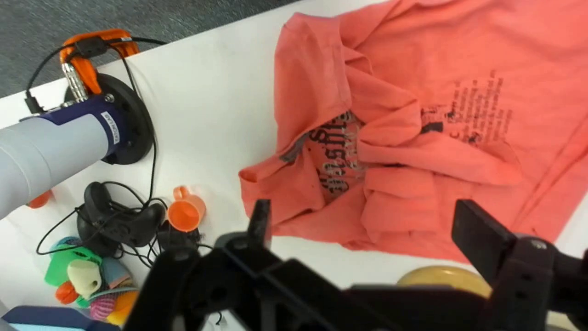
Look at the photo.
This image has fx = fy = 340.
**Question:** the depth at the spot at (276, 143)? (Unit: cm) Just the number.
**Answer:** 51.6

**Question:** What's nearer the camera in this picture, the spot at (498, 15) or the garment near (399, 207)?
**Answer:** spot at (498, 15)

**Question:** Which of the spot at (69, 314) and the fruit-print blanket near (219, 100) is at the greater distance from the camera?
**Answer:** not in view

